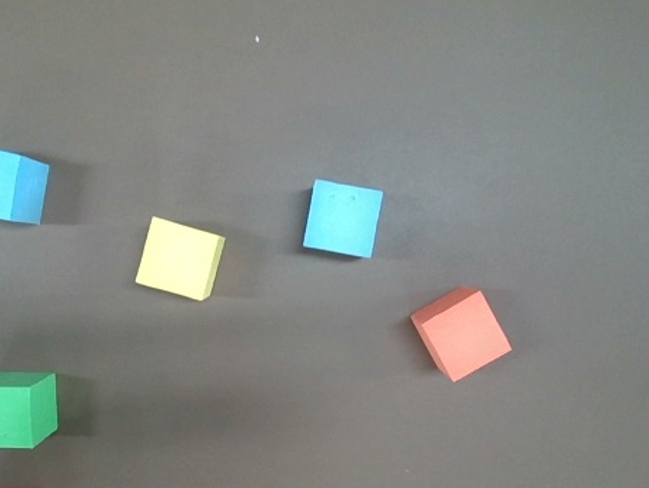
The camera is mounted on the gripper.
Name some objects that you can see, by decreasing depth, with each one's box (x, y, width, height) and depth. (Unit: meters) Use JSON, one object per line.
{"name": "orange cube", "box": [410, 286, 102, 96], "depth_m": 0.496}
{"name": "yellow cube", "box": [136, 216, 88, 85], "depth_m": 0.490}
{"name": "light blue cube", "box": [303, 180, 80, 78], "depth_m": 0.487}

